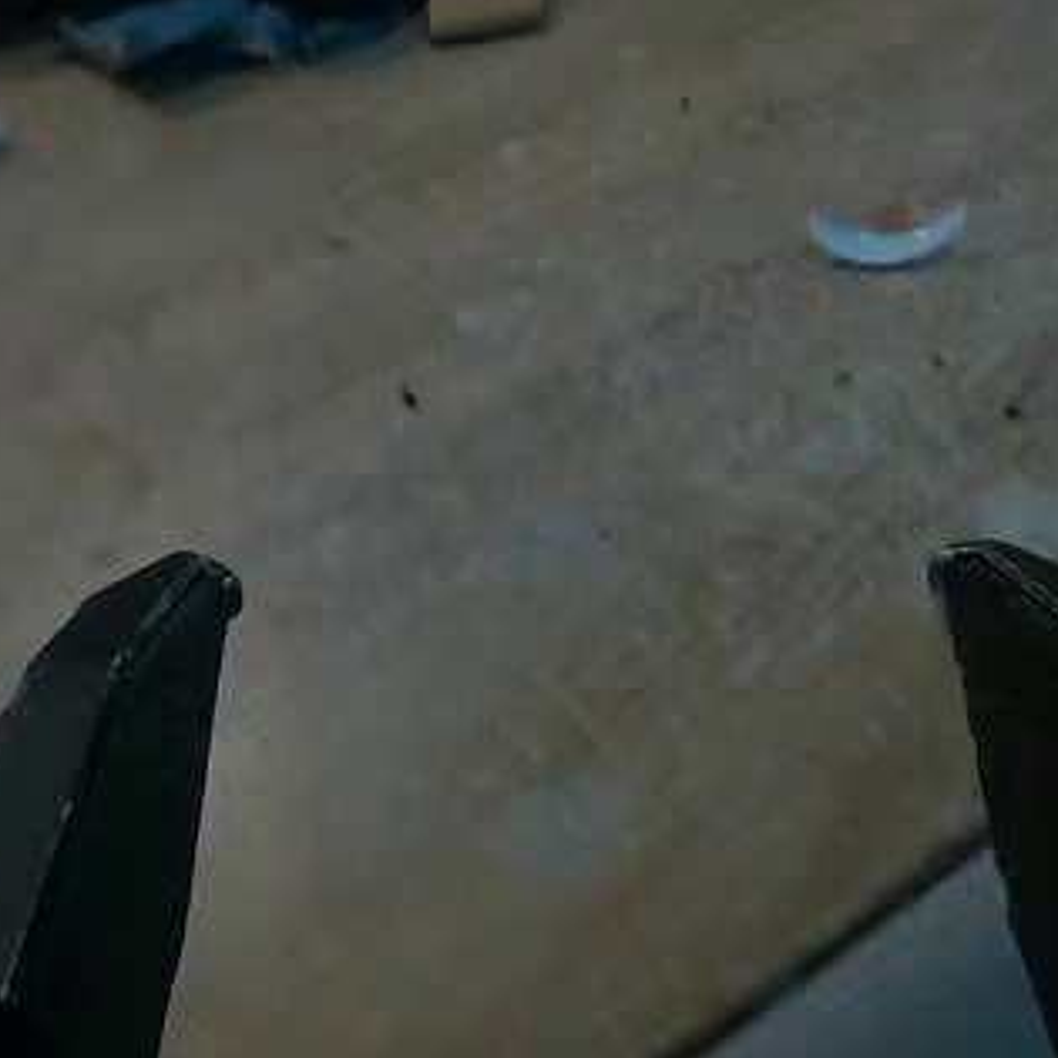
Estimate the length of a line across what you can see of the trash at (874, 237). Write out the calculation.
True size ≈ 3.6 cm
Edges: (814, 241), (959, 233)
Size in pixels = √((959 - 814)² + (241 - 233)²) = 145 px
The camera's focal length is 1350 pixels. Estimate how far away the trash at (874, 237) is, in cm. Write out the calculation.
Depth = focal length · true size / size in pixels = 1350 · 3.6 / 145 = 33.5 cm
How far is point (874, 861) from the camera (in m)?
0.211
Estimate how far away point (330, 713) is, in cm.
25.2
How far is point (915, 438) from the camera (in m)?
0.284
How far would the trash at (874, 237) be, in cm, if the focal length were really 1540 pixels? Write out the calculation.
Depth = focal length · true size / size in pixels = 1540 · 3.6 / 145 = 38.2 cm
